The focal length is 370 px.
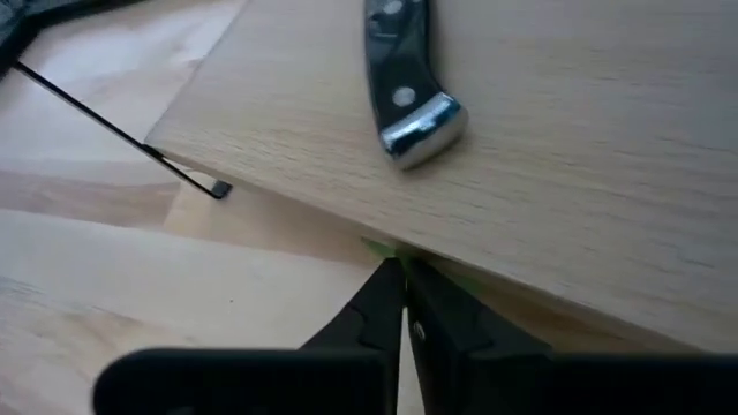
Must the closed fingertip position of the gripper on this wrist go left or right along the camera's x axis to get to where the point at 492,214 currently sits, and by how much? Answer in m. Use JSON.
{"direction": "right", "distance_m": 0.018}

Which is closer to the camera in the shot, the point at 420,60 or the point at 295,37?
the point at 420,60

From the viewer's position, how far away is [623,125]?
8.3cm

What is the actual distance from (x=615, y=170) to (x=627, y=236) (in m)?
0.015

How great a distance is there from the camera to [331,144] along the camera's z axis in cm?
11.9

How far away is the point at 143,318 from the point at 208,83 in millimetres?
117

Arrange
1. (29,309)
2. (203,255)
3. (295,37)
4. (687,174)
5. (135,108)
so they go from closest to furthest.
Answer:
(687,174) → (295,37) → (203,255) → (29,309) → (135,108)

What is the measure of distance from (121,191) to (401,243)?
22.0 cm

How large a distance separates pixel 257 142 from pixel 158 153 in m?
0.056

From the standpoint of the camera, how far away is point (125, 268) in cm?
20.4

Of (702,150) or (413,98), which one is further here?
(413,98)

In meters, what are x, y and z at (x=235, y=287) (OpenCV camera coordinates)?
(-0.060, 0.035, 0.168)

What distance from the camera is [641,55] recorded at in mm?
89

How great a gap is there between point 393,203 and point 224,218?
0.121 m

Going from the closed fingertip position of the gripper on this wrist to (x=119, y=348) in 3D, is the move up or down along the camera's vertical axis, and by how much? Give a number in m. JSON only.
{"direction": "down", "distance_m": 0.049}

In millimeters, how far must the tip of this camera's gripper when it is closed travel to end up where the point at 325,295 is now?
51

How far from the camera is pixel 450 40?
0.383ft

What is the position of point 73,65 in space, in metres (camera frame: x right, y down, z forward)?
(-0.297, -0.144, 0.373)

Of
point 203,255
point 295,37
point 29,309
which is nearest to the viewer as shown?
point 295,37

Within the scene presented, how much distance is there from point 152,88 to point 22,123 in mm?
182

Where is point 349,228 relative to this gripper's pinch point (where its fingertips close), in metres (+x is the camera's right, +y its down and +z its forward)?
(-0.016, -0.013, 0.002)

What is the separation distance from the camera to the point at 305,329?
14.5 cm

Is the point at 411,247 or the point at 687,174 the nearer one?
the point at 687,174

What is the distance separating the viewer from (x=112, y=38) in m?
0.362

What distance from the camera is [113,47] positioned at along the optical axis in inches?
13.82

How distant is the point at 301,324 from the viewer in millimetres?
147

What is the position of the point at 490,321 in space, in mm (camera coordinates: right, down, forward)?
(22, 20, 68)
